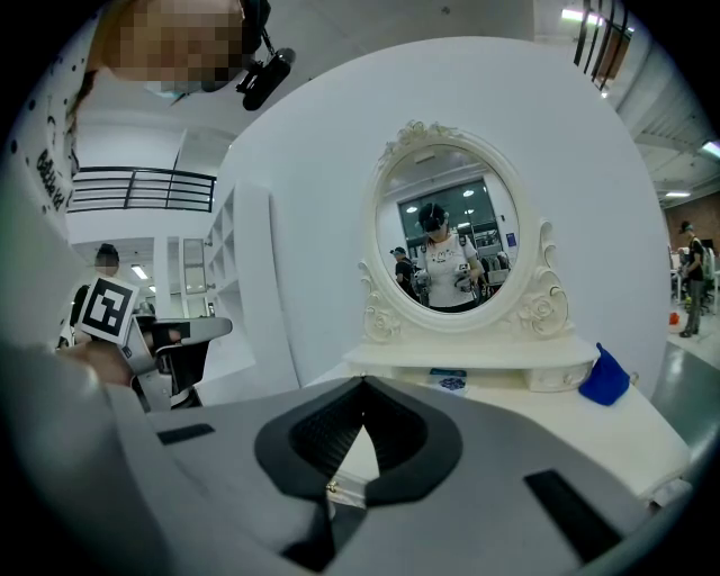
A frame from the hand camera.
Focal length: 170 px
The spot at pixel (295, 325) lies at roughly 1.001 m from the camera.
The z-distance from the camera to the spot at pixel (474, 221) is 0.447 m.
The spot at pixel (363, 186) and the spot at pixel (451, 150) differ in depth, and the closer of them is the spot at pixel (451, 150).
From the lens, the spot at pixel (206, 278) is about 1.508 m away.
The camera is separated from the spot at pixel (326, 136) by 0.710 m.
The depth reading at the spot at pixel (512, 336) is 0.384 m.
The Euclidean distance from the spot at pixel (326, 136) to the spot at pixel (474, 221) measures 0.850 m.
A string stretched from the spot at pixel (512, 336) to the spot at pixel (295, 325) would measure 1.047 m.
